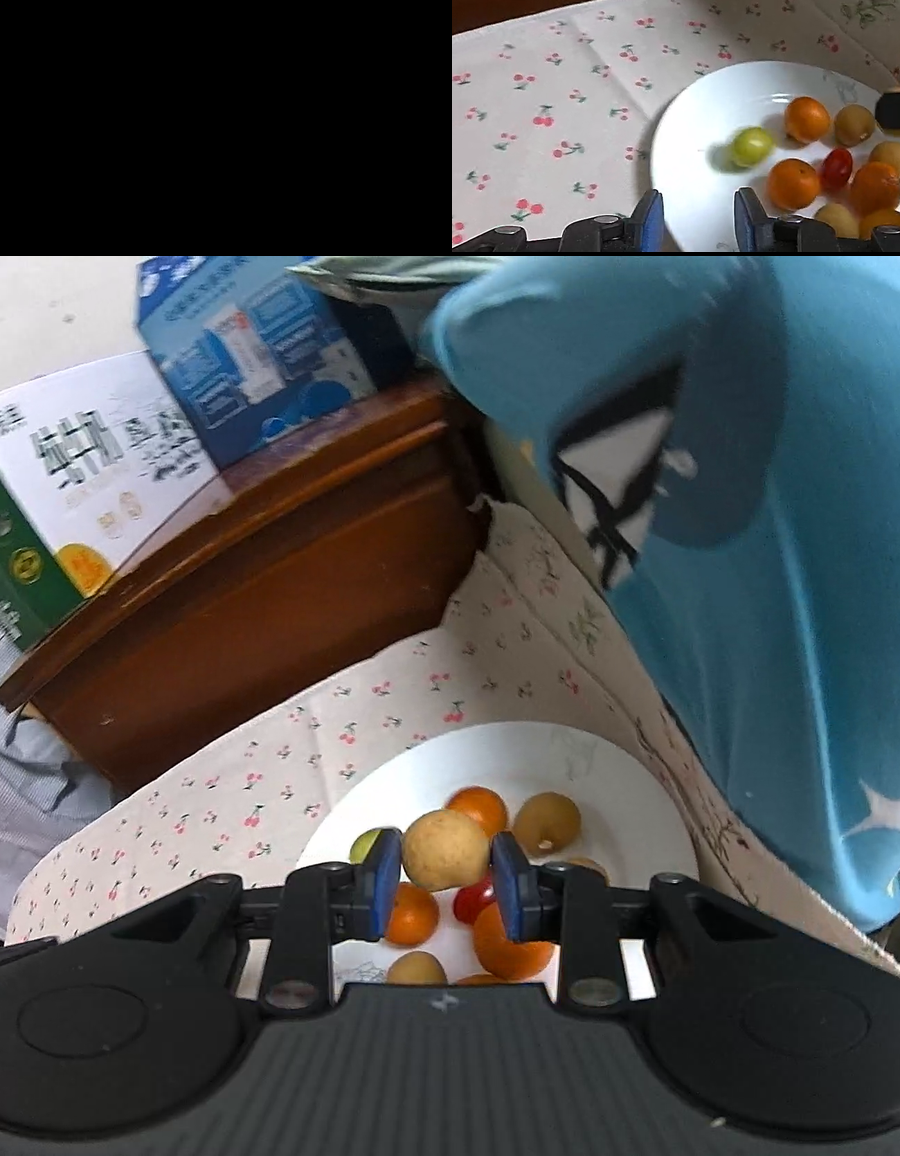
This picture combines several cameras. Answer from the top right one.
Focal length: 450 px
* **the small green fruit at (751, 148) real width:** 2.8 centimeters
